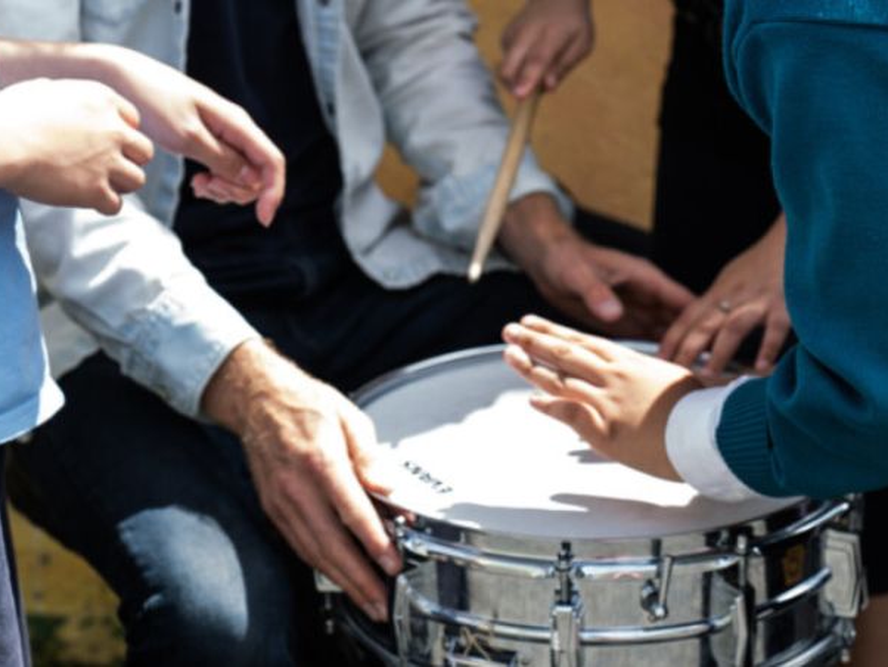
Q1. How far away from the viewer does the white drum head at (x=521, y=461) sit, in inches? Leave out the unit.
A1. 82.5

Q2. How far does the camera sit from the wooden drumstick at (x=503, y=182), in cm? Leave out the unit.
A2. 239.3

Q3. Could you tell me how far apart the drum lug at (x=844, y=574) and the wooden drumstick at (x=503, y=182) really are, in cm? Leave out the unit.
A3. 52.0

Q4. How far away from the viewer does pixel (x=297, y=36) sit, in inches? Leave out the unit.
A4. 97.1

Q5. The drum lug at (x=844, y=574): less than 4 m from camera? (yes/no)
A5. Yes.

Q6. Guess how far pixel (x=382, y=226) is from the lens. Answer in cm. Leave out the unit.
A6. 248.7

